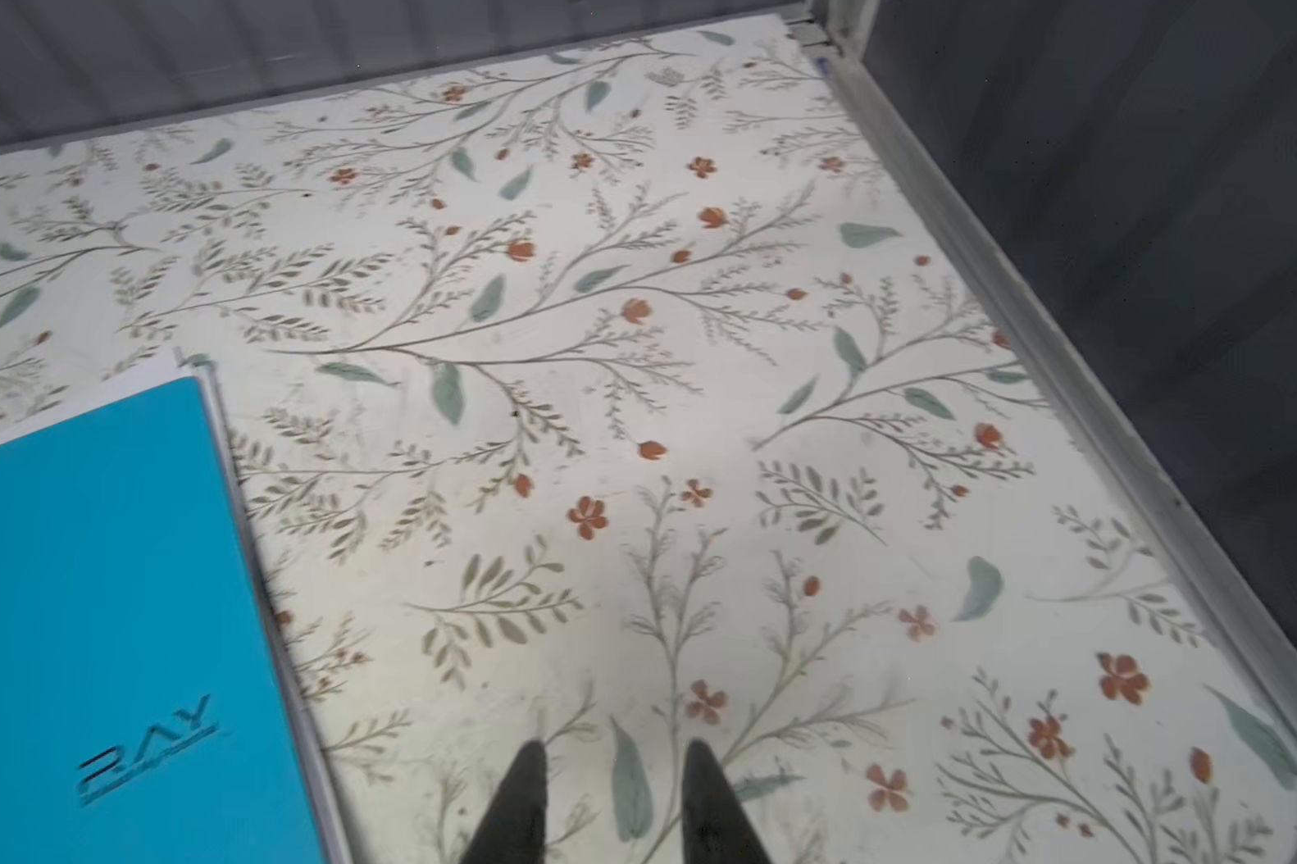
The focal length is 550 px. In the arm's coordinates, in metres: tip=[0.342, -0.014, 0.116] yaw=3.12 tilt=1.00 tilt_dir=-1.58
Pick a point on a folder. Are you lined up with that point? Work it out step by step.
Folder: pixel (51, 591)
Spot straight below the gripper: (619, 790)
Gap right in the image ≈ -0.216 m
Gap up in the image ≈ 0.064 m
Image right, in the arm's axes = (cos(yaw), sin(yaw)) = (cos(3.12), sin(3.12)) = (-1.000, 0.022)
Image up, in the arm's axes = (-sin(yaw), cos(yaw)) = (-0.022, -1.000)
Move = gap right × image right + gap up × image up = -0.216 × (-1.000, 0.022) + 0.064 × (-0.022, -1.000) = (0.215, -0.069) m
New position = tip + move = (0.342, -0.014) + (0.215, -0.069) = (0.557, -0.083) m
Length of the move = √(0.215² + (-0.069)²) = 0.226 m
Lined up (within 0.02 m)? 0.226 ≥ 0.02, so no
